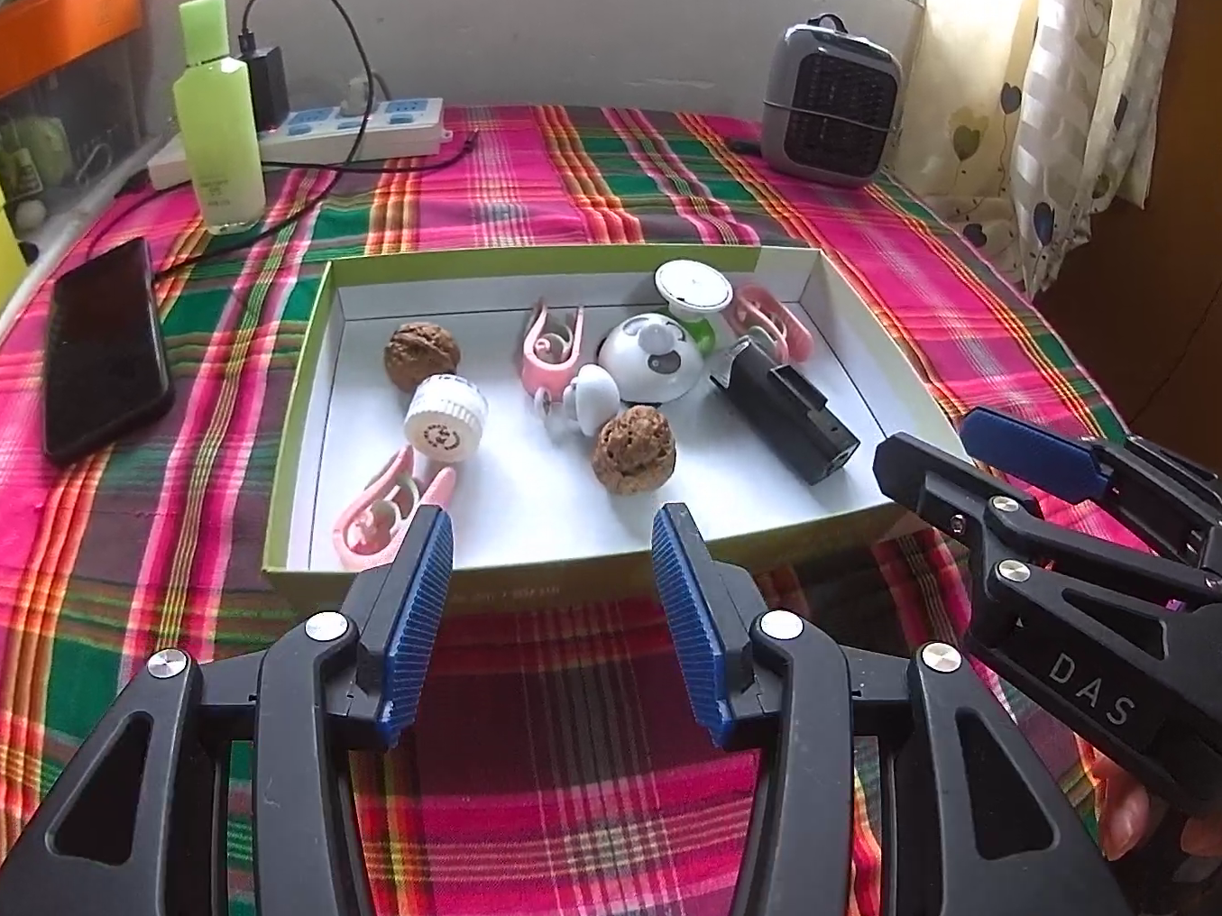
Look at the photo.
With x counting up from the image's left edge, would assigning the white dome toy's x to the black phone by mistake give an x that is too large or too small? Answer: too large
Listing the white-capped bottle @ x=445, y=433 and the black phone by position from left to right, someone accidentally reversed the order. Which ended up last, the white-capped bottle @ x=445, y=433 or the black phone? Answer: the black phone
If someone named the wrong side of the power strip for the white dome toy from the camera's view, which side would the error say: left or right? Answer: left
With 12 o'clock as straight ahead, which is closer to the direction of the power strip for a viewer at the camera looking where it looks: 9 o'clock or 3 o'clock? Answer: 9 o'clock
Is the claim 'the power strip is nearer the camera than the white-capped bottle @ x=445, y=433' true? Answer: no
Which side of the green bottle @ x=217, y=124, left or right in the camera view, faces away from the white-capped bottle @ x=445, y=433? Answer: left
